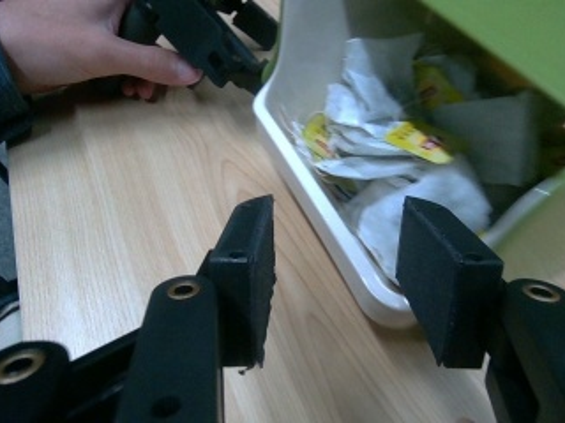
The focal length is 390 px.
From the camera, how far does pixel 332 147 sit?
0.190 m

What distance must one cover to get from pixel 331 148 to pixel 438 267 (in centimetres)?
11.9

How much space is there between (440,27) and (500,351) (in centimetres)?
18.0

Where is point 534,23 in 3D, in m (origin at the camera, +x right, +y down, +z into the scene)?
(0.079, -0.059, 0.116)

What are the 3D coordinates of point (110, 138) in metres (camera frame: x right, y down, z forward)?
(-0.117, -0.050, 0.266)

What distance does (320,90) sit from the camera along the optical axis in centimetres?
20.4

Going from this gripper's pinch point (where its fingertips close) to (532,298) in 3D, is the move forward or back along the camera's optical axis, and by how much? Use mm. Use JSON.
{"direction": "back", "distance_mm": 46}

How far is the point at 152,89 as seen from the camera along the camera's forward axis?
0.914ft

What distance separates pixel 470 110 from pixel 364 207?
0.219 feet

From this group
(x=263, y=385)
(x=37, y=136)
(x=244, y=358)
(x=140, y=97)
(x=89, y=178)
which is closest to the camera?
(x=244, y=358)

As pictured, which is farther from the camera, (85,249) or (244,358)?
(85,249)

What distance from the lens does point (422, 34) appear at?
19.8 centimetres

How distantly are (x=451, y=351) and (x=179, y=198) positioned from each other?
0.188m

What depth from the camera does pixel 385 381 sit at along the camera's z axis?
0.561ft

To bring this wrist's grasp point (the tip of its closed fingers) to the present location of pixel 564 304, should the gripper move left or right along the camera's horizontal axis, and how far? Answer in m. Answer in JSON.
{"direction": "right", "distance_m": 0.035}

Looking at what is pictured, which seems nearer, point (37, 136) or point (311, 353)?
point (311, 353)

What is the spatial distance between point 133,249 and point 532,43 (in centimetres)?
19.9

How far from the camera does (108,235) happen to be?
0.714ft

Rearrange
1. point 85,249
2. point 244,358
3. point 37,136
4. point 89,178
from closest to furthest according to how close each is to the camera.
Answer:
point 244,358 → point 85,249 → point 89,178 → point 37,136

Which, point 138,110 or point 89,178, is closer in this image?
point 89,178

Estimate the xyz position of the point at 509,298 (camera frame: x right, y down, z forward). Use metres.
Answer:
(0.041, 0.016, 0.066)

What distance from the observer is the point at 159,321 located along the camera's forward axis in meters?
0.064

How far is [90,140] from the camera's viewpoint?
0.265 metres

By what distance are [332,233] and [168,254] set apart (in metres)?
0.105

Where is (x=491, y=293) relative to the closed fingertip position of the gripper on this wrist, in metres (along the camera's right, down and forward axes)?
(0.027, 0.009, -0.040)

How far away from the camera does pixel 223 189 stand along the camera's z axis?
0.786 feet

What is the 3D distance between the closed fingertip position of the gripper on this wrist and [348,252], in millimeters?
30
